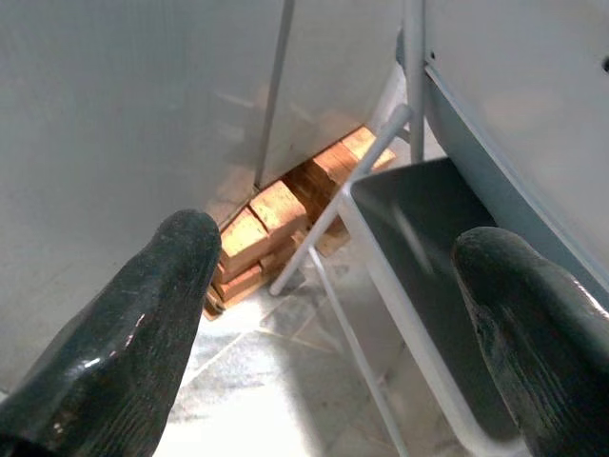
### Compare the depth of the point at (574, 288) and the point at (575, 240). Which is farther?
The point at (575, 240)

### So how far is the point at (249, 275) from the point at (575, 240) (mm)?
Around 634 mm

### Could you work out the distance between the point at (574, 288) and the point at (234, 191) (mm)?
Around 652 mm

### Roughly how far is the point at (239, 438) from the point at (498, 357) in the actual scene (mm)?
Around 753 mm

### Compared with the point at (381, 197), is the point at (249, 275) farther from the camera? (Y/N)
Y

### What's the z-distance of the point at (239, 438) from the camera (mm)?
Around 715 mm

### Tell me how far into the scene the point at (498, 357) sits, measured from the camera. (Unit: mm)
Around 81 mm

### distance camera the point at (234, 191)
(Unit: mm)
Around 693 mm

